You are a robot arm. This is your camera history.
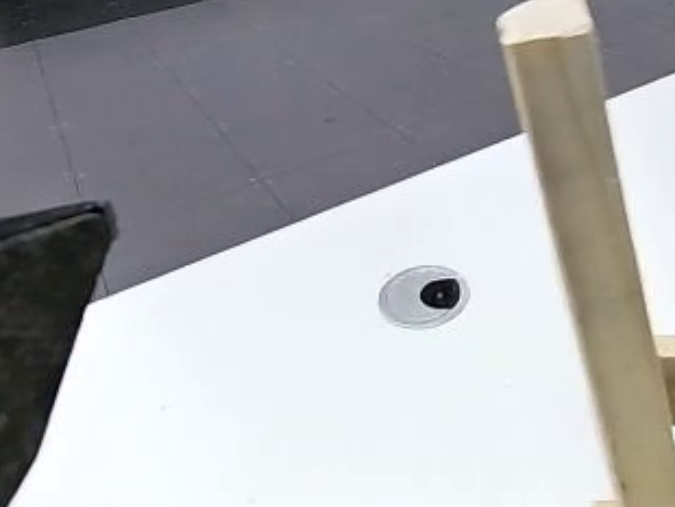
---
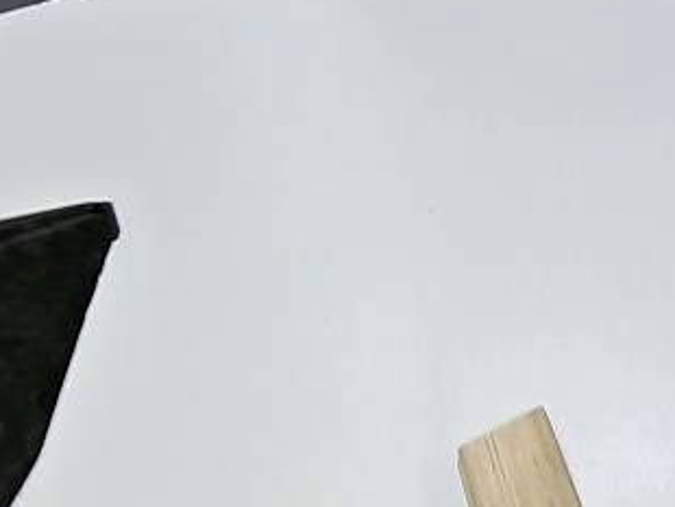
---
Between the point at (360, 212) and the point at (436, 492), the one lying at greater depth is the point at (360, 212).
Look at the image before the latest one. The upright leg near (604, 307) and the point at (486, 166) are 46.2 centimeters apart.
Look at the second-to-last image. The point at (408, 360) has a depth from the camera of 39.8 centimeters.
